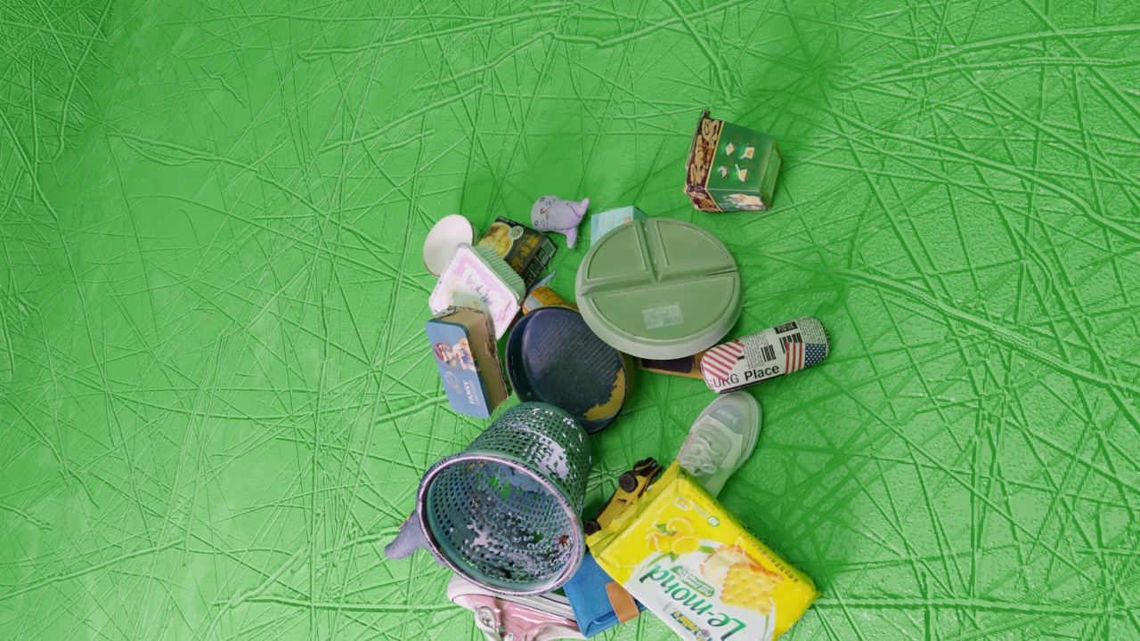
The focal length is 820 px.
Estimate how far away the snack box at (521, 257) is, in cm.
132.5
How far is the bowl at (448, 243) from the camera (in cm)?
140.2
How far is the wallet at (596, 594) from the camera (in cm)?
107.3
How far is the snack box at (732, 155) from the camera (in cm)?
111.3
